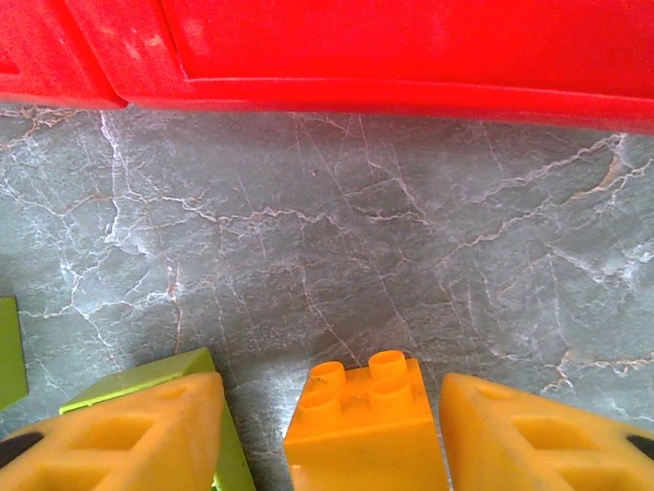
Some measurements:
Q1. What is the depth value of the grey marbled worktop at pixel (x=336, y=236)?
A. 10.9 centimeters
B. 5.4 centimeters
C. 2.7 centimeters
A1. A. 10.9 centimeters

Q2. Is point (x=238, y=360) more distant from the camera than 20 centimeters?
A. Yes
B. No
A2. B. No

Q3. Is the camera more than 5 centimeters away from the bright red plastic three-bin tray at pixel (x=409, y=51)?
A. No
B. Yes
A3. B. Yes

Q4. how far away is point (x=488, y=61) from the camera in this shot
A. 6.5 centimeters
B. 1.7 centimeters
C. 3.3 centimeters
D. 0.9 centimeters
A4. A. 6.5 centimeters

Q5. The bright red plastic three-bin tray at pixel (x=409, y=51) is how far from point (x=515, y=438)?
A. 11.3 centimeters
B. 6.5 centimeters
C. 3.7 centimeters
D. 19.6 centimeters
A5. B. 6.5 centimeters

